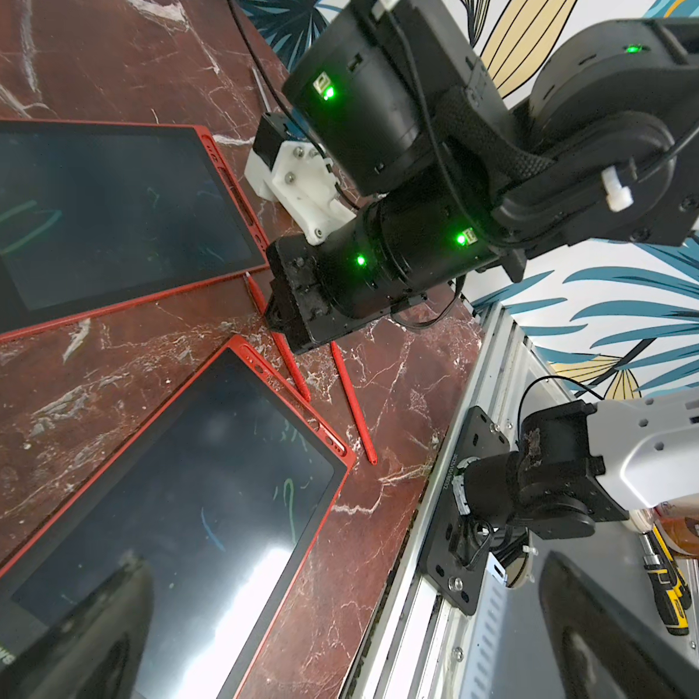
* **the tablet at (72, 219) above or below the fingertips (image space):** Above
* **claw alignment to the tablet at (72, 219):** Left: 189 millimetres and up: 39 millimetres
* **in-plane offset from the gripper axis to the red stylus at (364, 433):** Right: 18 millimetres and down: 142 millimetres
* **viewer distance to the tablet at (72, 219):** 272 millimetres
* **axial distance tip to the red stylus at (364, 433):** 228 millimetres
